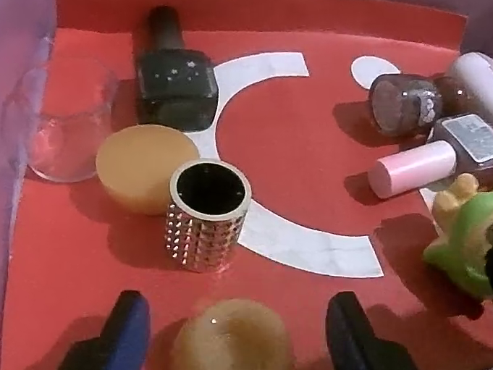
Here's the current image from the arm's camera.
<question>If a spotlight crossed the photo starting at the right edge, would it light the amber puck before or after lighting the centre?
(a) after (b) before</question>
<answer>(a) after</answer>
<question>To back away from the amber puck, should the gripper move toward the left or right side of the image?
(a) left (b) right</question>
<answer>(b) right</answer>
